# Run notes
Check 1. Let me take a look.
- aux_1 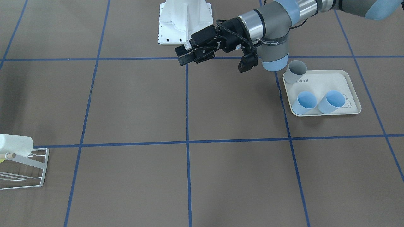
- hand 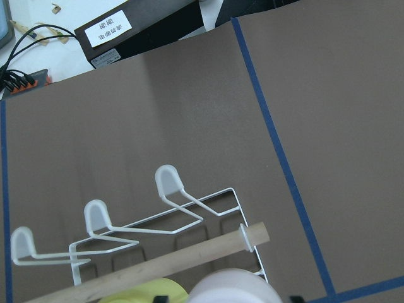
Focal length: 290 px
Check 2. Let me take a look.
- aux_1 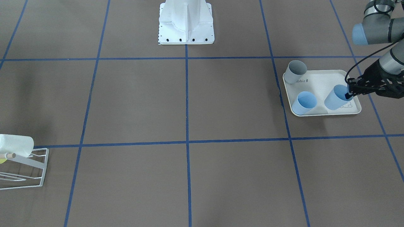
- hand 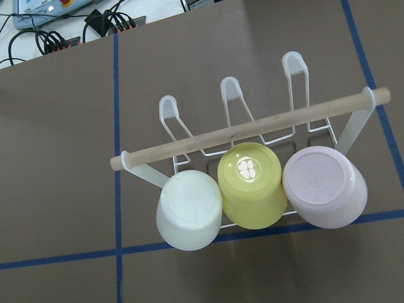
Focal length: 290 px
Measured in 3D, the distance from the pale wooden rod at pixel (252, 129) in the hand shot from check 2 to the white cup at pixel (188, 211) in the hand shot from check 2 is 9 cm.
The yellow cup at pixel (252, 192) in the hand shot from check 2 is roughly 5 cm across.
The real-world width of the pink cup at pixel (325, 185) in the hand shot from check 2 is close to 8 cm.
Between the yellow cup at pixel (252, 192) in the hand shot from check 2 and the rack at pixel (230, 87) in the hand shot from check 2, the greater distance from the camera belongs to the rack.
